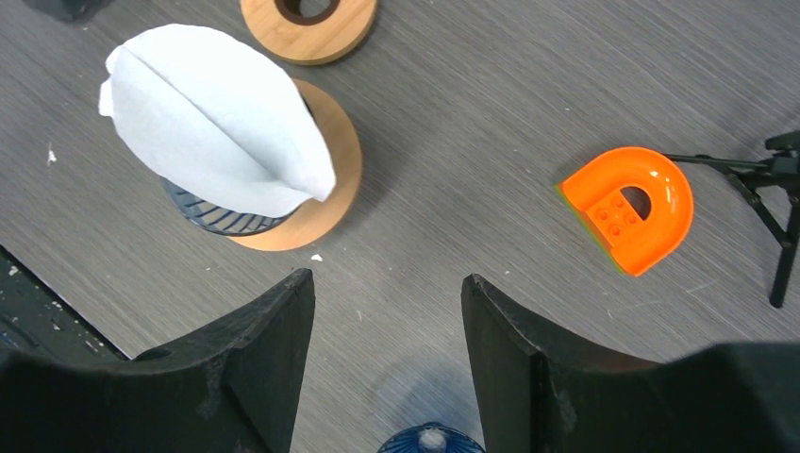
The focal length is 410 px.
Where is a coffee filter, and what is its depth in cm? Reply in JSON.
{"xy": [212, 132], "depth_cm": 18.4}
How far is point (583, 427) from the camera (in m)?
0.058
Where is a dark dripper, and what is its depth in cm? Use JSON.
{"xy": [212, 215], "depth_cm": 23.4}
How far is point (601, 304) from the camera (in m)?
0.356
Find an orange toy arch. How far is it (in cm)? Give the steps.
Location: (630, 208)
Edge pixels: (599, 156), (674, 249)
Size in pixels = √((674 − 599)² + (249 − 156)²) = 119 px
True size ≈ 9.5 cm
Distance = focal length × true size ÷ size in pixels = 410 × 9.5 ÷ 119 = 32.7 cm
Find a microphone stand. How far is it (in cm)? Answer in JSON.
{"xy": [786, 177], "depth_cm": 28.7}
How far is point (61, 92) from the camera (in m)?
0.392
